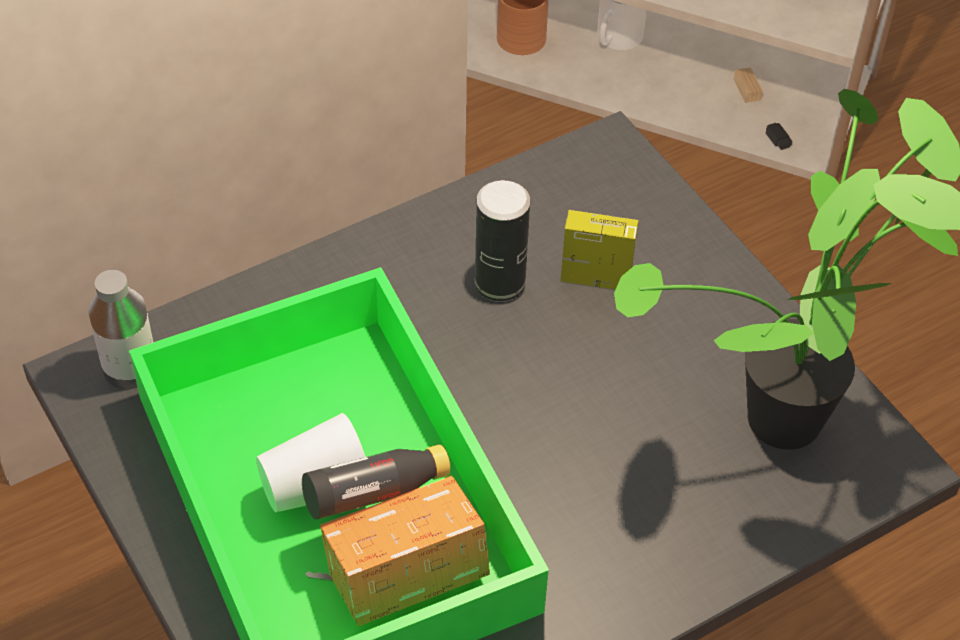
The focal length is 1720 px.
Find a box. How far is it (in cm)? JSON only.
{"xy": [405, 550], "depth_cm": 150.0}
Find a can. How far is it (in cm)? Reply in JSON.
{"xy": [501, 240], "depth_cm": 170.9}
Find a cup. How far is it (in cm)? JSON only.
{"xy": [304, 458], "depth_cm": 157.3}
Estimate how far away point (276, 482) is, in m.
1.566
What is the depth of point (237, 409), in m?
1.693
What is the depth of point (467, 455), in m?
1.598
